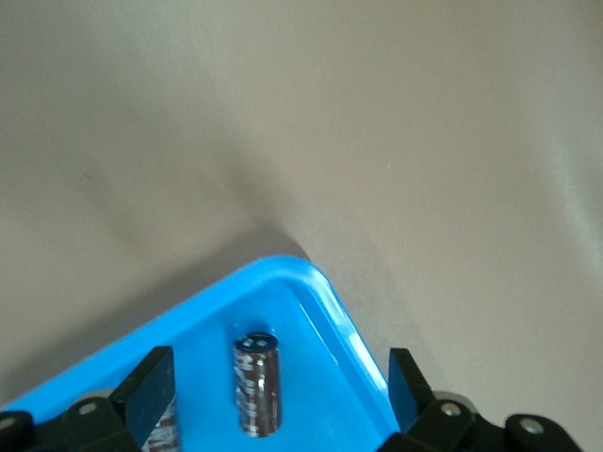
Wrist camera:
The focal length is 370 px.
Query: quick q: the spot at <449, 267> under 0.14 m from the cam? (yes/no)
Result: No
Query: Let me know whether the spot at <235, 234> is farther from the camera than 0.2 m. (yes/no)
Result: Yes
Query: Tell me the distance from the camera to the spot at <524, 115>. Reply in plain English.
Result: The camera is separated from the spot at <524, 115> by 0.262 m.
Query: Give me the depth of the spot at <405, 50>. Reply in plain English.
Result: As far as I can tell, the spot at <405, 50> is 0.241 m from the camera.
